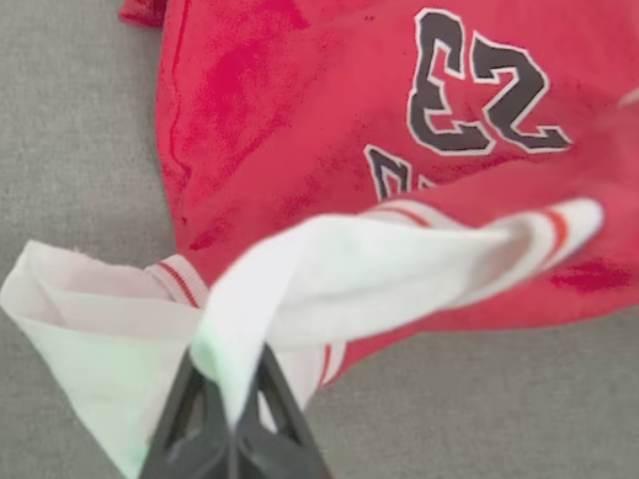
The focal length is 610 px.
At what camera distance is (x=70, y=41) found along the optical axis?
250 mm

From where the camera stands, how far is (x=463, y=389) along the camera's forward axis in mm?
232

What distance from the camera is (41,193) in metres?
0.217

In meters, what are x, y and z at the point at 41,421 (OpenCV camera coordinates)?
(-0.091, 0.060, 0.186)

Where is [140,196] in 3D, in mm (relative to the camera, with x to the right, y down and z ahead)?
(-69, -17, 228)

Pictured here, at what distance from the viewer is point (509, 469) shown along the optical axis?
0.741 ft

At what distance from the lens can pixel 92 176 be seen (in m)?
0.225

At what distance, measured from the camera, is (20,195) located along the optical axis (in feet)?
0.704

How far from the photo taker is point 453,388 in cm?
23.1

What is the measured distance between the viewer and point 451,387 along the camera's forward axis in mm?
231

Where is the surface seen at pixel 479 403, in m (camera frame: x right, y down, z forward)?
(0.059, 0.061, 0.232)

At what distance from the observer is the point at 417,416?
0.223 m
